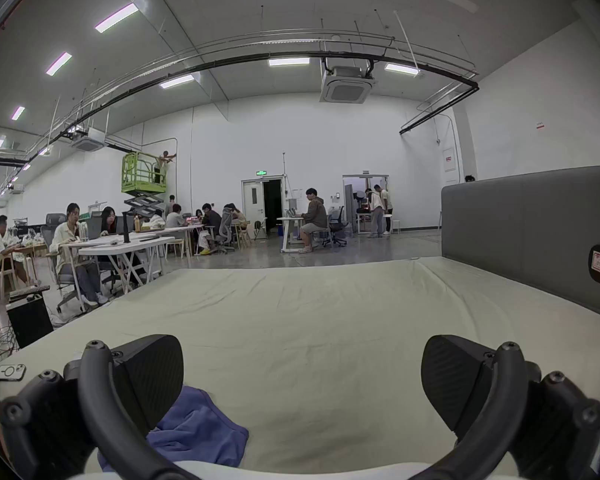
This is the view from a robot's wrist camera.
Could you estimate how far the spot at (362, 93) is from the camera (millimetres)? Maybe 3578 mm.
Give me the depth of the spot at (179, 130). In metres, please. Approximately 6.596 m.
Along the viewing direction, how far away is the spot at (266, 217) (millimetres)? It's 7294 mm away.
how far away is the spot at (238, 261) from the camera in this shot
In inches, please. Roughly 157.3 in.
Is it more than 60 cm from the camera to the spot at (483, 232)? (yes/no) Yes
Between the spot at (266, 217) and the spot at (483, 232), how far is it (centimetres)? My estimate is 680.2 cm.
